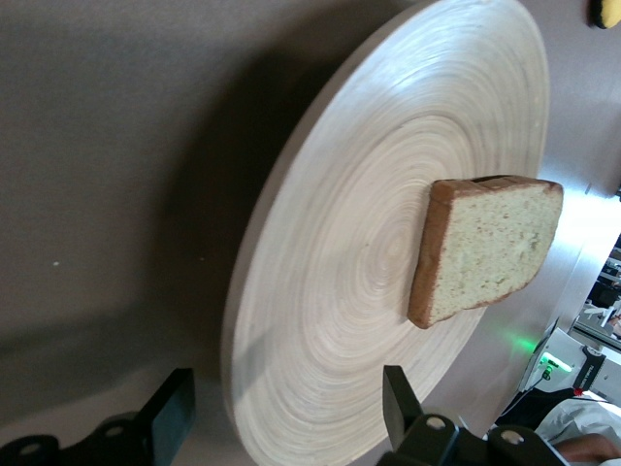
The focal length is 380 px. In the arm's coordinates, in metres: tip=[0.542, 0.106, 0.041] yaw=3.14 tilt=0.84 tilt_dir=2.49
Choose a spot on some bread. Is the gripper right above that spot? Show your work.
Bread: pixel (490, 227)
Spot straight below the gripper: (268, 358)
Offset right in the image ≈ 0.198 m
Offset up in the image ≈ -0.006 m, ignoring height (the point only appears above the landing spot because of the viewpoint)
Image right, in the arm's axes = (cos(yaw), sin(yaw)) = (cos(3.14), sin(3.14)) = (-1.000, 0.002)
Image up, in the arm's axes = (-sin(yaw), cos(yaw)) = (-0.002, -1.000)
Move = offset right × image right + offset up × image up = 0.198 × (-1.000, 0.002) + (-0.006) × (-0.002, -1.000) = (-0.198, 0.006) m
Target = tip + move = (0.542, 0.106) + (-0.198, 0.006) = (0.344, 0.112) m
Length of the move = √((-0.198)² + 0.006²) = 0.198 m
Lined up (within 0.02 m)? 0.198 ≥ 0.02, so no
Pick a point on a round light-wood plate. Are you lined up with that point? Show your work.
Round light-wood plate: pixel (441, 97)
Spot straight below the gripper: (268, 358)
Offset right in the image ≈ 0.138 m
Offset up in the image ≈ 0.094 m
Image right, in the arm's axes = (cos(yaw), sin(yaw)) = (cos(3.14), sin(3.14)) = (-1.000, 0.002)
Image up, in the arm's axes = (-sin(yaw), cos(yaw)) = (-0.002, -1.000)
Move = offset right × image right + offset up × image up = 0.138 × (-1.000, 0.002) + 0.094 × (-0.002, -1.000) = (-0.138, -0.094) m
Target = tip + move = (0.542, 0.106) + (-0.138, -0.094) = (0.404, 0.012) m
Length of the move = √((-0.138)² + (-0.094)²) = 0.167 m
Lined up (within 0.02 m)? 0.167 ≥ 0.02, so no
